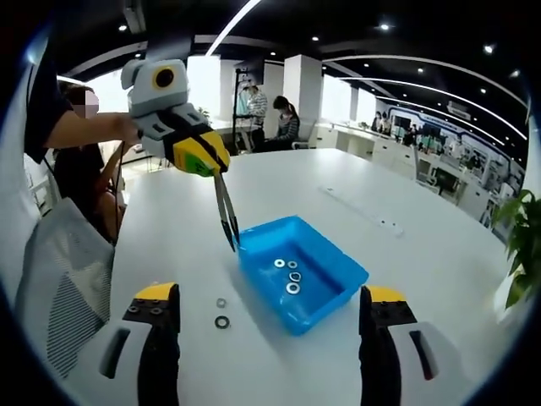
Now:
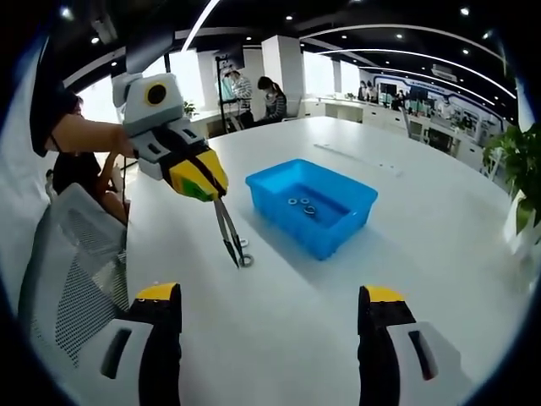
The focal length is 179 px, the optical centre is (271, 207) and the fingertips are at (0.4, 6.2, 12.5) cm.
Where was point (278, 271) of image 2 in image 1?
[250, 340]
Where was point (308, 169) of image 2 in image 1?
[303, 229]
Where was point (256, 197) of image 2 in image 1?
[241, 256]
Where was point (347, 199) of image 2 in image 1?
[337, 272]
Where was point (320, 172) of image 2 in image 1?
[315, 236]
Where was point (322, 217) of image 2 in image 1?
[306, 288]
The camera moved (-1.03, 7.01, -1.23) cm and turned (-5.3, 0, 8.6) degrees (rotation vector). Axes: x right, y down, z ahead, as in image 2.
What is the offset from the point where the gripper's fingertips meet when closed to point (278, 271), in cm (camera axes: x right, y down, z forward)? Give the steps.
Match in image 1: (250, 340)
Lens distortion: too large to triangulate
Depth by eye ≈ 19.7 cm
Right of the camera ≈ 0.8 cm
Down from the camera ≈ 7.4 cm
From the fingertips = (right, down, depth) − fingertips = (0.8, 7.4, 19.7) − (0.4, 6.2, 12.5) = (0.4, 1.2, 7.2) cm
Would the fingertips close on that exact spot? no
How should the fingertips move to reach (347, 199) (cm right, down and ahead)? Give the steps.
Match in image 1: (337, 272)
Lens distortion: too large to triangulate
Depth by eye ≈ 26.4 cm
Right of the camera ≈ 12.1 cm
Down from the camera ≈ -1.3 cm
From the fingertips = (right, down, depth) − fingertips = (12.1, -1.3, 26.4) − (0.4, 6.2, 12.5) = (11.7, -7.5, 13.9) cm
Would the fingertips close on that exact spot? no
